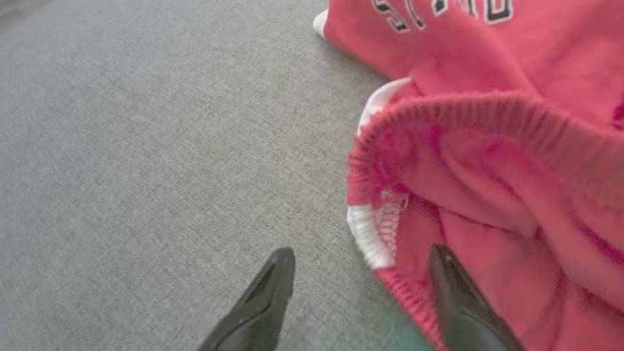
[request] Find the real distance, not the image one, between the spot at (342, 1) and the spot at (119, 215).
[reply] Around 14.1 centimetres.
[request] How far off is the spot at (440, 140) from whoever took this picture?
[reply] Around 9.6 centimetres.
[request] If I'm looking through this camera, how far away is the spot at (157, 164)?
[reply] Around 18.0 centimetres.
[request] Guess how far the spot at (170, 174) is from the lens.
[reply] Around 17.3 centimetres.
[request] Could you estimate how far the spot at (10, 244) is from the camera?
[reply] Around 18.6 centimetres.
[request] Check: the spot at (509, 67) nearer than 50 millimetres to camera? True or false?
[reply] False.
